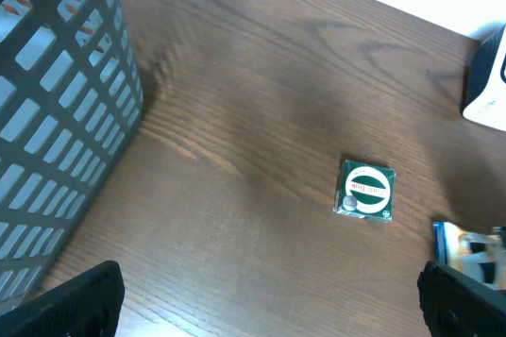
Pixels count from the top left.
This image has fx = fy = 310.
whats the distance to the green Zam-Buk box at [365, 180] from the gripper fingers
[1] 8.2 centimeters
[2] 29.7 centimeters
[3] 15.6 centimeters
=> [2] 29.7 centimeters
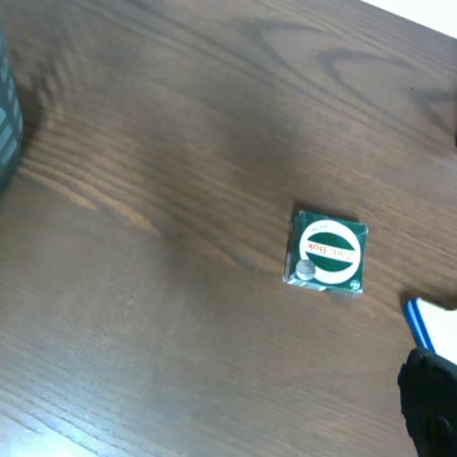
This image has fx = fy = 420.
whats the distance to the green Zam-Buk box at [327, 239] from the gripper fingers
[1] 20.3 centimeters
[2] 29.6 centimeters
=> [2] 29.6 centimeters
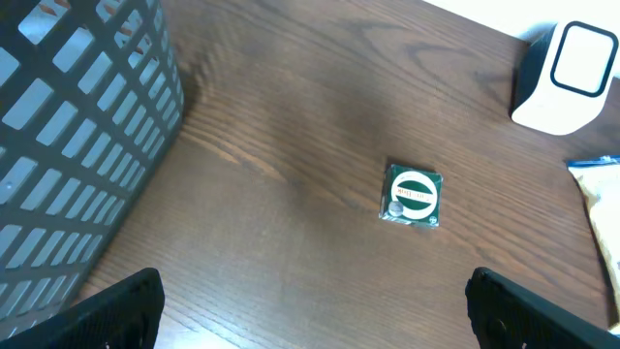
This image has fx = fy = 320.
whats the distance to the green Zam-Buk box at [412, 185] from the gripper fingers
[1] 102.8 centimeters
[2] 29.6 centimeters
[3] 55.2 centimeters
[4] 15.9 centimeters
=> [2] 29.6 centimeters
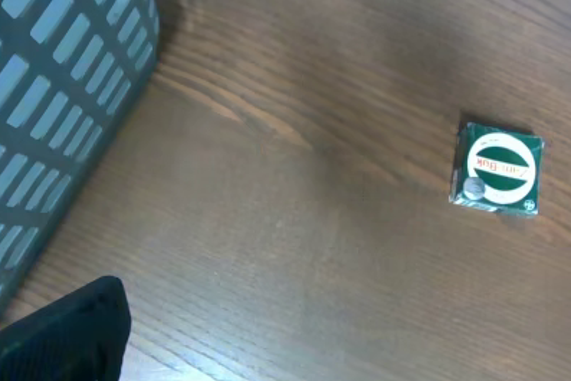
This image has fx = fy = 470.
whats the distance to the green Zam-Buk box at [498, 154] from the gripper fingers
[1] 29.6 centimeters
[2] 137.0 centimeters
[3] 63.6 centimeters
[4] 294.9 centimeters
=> [1] 29.6 centimeters
